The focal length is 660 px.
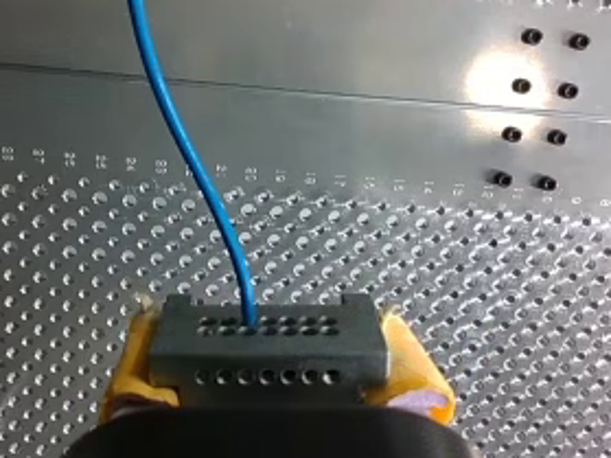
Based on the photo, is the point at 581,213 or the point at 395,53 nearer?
the point at 395,53

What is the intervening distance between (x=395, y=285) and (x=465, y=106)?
0.129 meters

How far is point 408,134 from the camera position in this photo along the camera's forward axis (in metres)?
0.439

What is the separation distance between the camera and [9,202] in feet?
1.411

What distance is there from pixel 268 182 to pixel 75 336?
0.178 metres

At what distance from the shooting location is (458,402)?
0.500m

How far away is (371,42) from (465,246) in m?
0.153

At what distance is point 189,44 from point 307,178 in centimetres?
11.4

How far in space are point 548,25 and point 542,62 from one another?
0.073ft

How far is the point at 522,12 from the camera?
0.423 metres

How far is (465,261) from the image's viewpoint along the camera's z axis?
18.43 inches

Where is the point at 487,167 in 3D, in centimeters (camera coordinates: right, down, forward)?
(12.0, -4.0, 45.0)

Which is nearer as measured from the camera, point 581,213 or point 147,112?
point 147,112

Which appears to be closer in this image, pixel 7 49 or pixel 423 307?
pixel 7 49

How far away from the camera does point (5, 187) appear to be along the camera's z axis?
0.427 meters

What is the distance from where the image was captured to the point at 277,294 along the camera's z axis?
0.465m

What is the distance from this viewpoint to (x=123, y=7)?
402mm

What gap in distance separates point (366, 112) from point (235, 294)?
15.3cm

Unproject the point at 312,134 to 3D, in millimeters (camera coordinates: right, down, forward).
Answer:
(4, -62, 434)

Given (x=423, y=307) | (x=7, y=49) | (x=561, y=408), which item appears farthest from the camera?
(x=561, y=408)

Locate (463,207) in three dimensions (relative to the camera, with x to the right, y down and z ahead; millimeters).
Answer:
(106, -15, 457)

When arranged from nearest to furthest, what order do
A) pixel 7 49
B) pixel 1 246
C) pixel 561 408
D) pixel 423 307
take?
pixel 7 49 < pixel 1 246 < pixel 423 307 < pixel 561 408

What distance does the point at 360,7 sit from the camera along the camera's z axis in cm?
41.4
